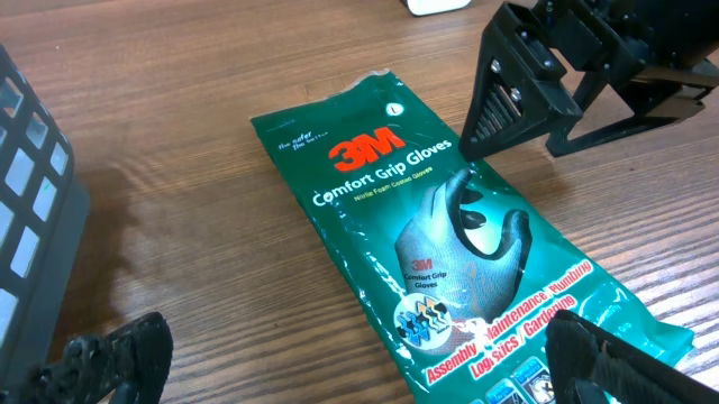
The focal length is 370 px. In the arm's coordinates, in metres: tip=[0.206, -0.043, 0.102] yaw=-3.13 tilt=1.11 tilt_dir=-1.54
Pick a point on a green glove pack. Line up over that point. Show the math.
Green glove pack: pixel (463, 271)
Going straight down, the gripper lands: below the picture
Gap right in the picture ≈ 0.059 m
Gap up in the picture ≈ 0.068 m
Picture right, in the arm's axes = (cos(yaw), sin(yaw)) = (cos(-3.13), sin(-3.13)) = (-1.000, -0.012)
Picture up, in the arm's axes = (-sin(yaw), cos(yaw)) = (0.012, -1.000)
Move = gap right × picture right + gap up × picture up = 0.059 × (-1.000, -0.012) + 0.068 × (0.012, -1.000) = (-0.058, -0.069) m
Goal = tip + move = (0.206, -0.043) + (-0.058, -0.069) = (0.148, -0.112) m
Distance to move = √((-0.058)² + (-0.069)²) = 0.090 m
Lined up before moving (within 0.02 m)? 0.090 ≥ 0.02, so no
